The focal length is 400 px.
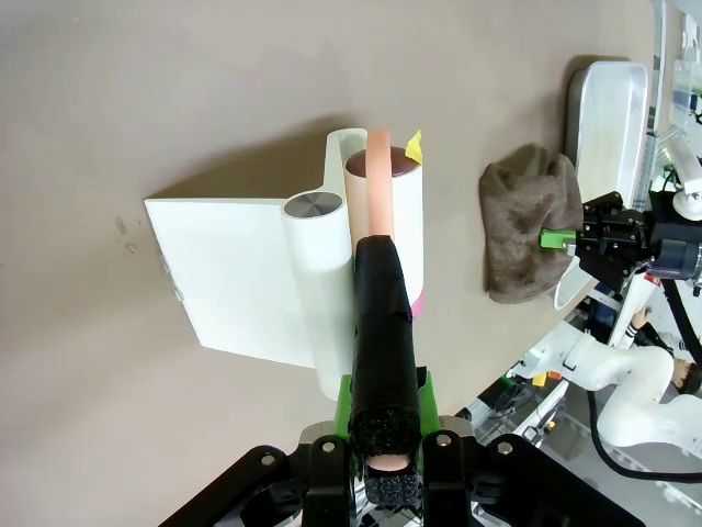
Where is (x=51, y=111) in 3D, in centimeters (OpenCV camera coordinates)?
(-14.0, -7.4, 13.8)

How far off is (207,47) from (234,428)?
270mm

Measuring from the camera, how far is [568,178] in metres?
0.355

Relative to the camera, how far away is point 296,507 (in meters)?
0.097

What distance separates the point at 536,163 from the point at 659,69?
136.4 centimetres

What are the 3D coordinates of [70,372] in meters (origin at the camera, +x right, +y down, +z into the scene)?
(-0.169, 0.062, 0.193)

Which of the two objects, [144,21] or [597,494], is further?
[144,21]

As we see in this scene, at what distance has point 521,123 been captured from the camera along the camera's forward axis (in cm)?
34.8

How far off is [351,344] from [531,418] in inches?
43.29

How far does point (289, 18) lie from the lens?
0.187m

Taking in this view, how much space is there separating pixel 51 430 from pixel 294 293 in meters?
0.197

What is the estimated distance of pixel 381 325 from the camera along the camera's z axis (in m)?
0.125

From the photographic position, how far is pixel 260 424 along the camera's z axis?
309 mm

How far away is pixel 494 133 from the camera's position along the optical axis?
0.328 metres

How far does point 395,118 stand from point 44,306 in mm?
249

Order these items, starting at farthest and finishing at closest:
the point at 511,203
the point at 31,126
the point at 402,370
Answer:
the point at 511,203 > the point at 31,126 > the point at 402,370

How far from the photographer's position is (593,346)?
75.8 cm

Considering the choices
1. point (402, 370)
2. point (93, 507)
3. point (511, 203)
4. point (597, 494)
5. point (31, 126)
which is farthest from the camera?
point (511, 203)

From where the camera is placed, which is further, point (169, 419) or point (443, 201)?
point (443, 201)

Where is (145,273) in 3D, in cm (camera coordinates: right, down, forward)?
(-11.5, 0.2, 20.3)

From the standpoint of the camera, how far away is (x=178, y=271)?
206 mm

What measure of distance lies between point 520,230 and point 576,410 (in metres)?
3.464

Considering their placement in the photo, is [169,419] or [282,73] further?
[169,419]
